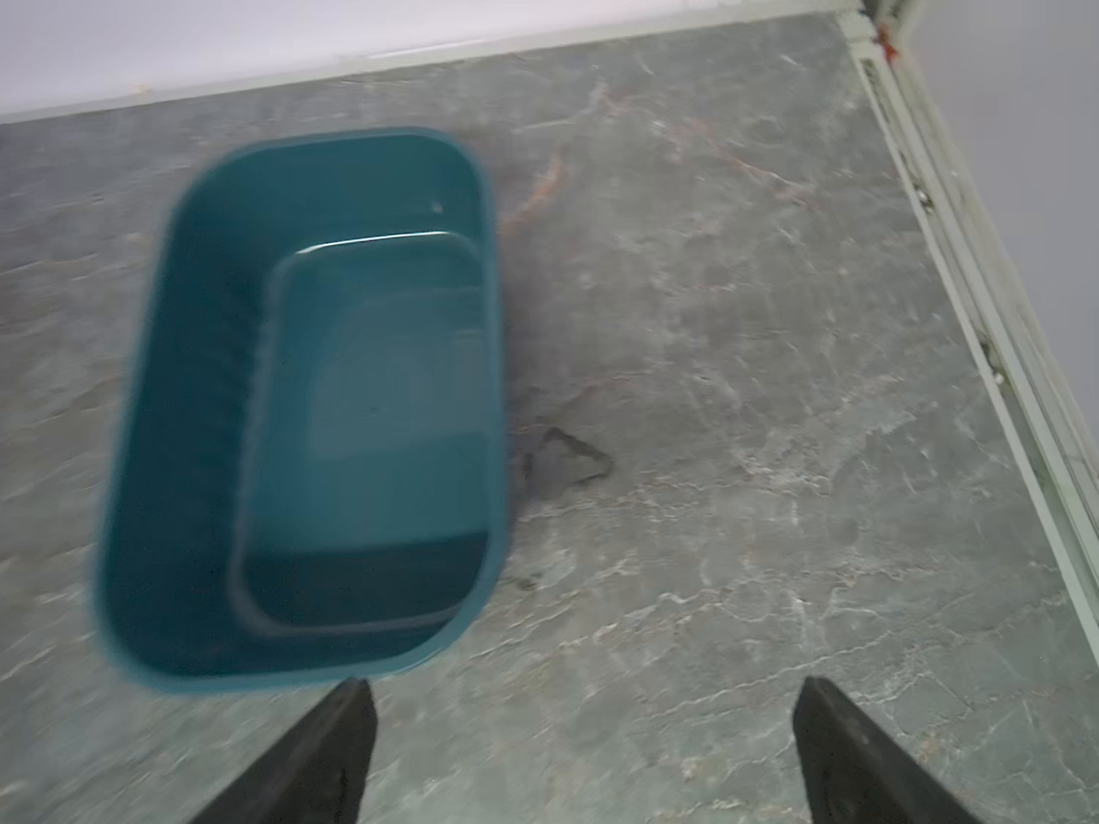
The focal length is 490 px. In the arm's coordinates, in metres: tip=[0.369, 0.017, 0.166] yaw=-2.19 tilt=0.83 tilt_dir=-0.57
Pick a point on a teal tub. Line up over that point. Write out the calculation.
Teal tub: pixel (303, 546)
Where the gripper would land: (594, 656)
Gap right in the image: about -0.149 m
Gap up in the image: about 0.050 m
Image right, in the arm's axes = (cos(yaw), sin(yaw)) = (cos(-2.19), sin(-2.19)) = (-0.580, -0.814)
Image up, in the arm's axes = (-sin(yaw), cos(yaw)) = (0.814, -0.580)
Move = gap right * image right + gap up * image up = -0.149 * (-0.580, -0.814) + 0.050 * (0.814, -0.580) = (0.127, 0.092) m
Goal = tip + move = (0.369, 0.017) + (0.127, 0.092) = (0.496, 0.109) m
Length of the move = sqrt(0.127^2 + 0.092^2) = 0.157 m
Lined up before moving (within 0.02 m)? 0.157 >= 0.02, so no
